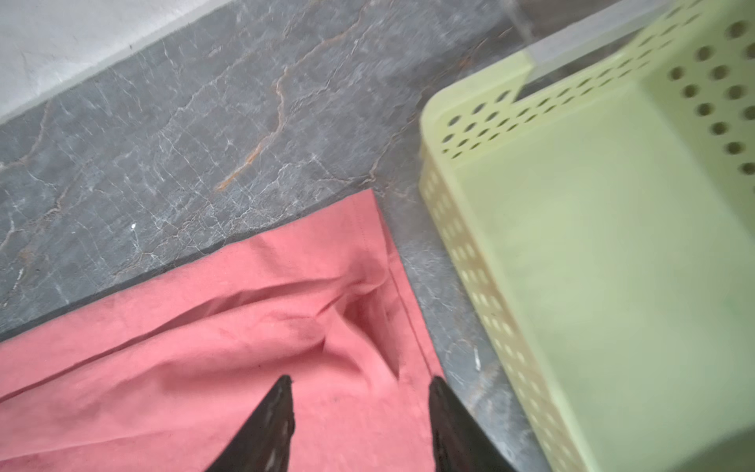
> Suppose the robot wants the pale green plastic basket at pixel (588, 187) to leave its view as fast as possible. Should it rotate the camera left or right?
left
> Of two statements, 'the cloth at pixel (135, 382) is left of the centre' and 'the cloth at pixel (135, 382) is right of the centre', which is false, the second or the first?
the second
